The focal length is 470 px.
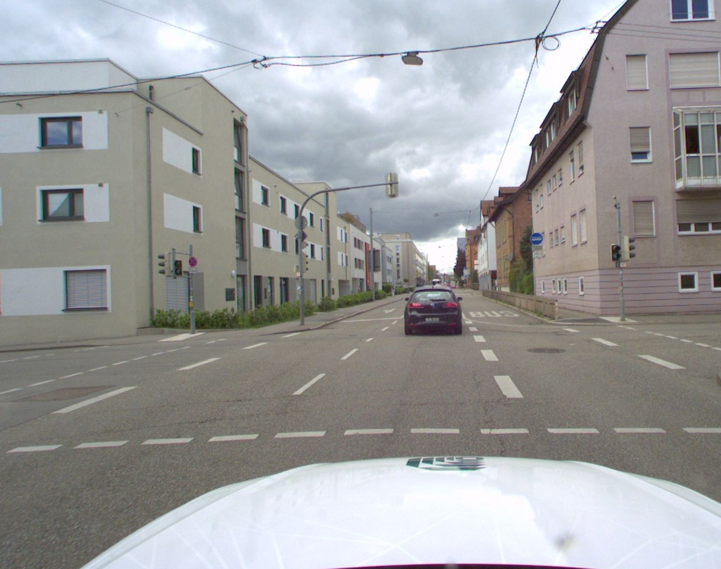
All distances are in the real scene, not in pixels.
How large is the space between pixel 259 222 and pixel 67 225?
510 inches

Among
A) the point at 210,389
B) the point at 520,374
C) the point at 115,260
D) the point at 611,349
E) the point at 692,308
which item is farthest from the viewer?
the point at 115,260

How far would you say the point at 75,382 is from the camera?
977 cm

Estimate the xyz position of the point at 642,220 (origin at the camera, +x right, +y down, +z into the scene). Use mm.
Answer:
(10829, -2408, 16567)

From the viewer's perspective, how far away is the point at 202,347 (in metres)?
14.3

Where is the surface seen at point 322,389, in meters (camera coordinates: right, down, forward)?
(-0.50, 1.55, 7.30)

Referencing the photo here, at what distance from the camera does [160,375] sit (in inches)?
385

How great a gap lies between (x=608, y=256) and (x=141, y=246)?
18.4 meters

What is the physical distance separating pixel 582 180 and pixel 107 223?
19.2 meters

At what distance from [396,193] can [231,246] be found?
12.5 m

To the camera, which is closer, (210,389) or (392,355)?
(210,389)

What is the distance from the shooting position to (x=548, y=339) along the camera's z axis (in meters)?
11.8

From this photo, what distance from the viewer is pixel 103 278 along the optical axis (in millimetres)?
20638

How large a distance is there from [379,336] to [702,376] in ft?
29.2

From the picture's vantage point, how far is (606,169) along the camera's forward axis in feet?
55.1

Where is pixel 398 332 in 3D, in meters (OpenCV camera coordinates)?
(1.30, 1.50, 14.97)

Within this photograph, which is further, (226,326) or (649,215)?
(226,326)

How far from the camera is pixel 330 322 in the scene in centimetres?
2165

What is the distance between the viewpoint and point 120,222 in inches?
802

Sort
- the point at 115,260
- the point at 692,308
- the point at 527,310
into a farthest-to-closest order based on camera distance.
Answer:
the point at 527,310
the point at 115,260
the point at 692,308

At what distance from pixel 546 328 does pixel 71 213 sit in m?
18.9

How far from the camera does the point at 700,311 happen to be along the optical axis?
52.8 ft

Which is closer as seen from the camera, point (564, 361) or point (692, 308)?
point (564, 361)
